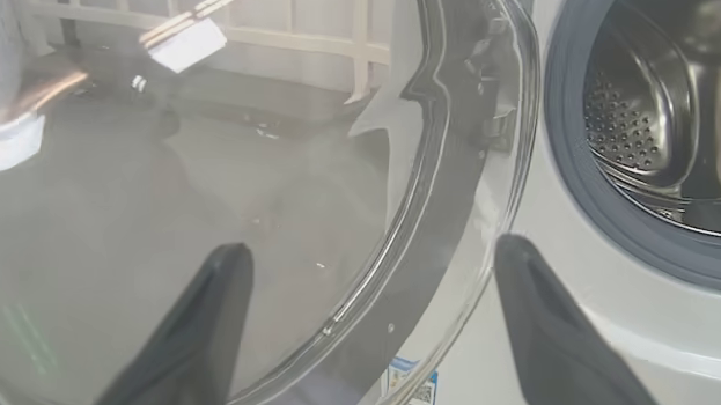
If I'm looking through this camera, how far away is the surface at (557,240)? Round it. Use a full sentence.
In this image, the depth of the surface at (557,240) is roughly 20 inches.
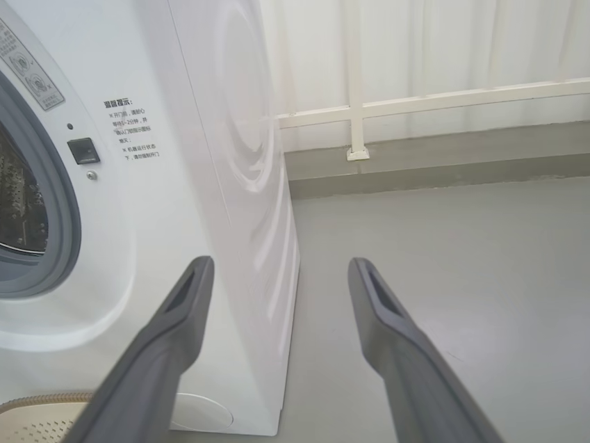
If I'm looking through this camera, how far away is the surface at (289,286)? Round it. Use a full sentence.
In this image, the depth of the surface at (289,286) is roughly 27 inches.
